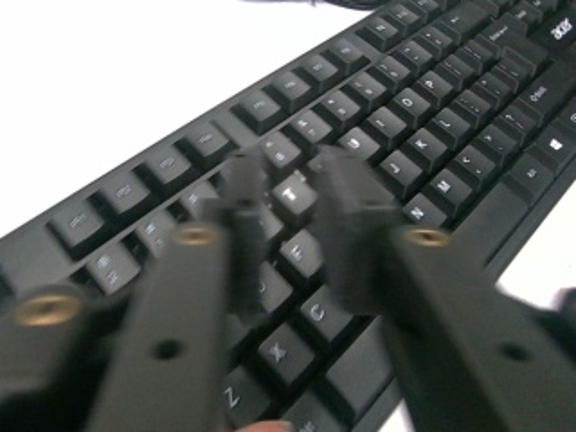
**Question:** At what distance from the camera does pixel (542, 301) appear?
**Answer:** 164 millimetres

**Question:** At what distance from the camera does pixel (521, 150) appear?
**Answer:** 182 millimetres

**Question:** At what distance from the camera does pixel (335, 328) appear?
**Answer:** 127 millimetres

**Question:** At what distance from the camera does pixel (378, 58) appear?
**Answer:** 196 millimetres

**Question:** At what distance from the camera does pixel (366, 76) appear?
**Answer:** 183 millimetres

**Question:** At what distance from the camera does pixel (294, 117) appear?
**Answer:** 167 millimetres

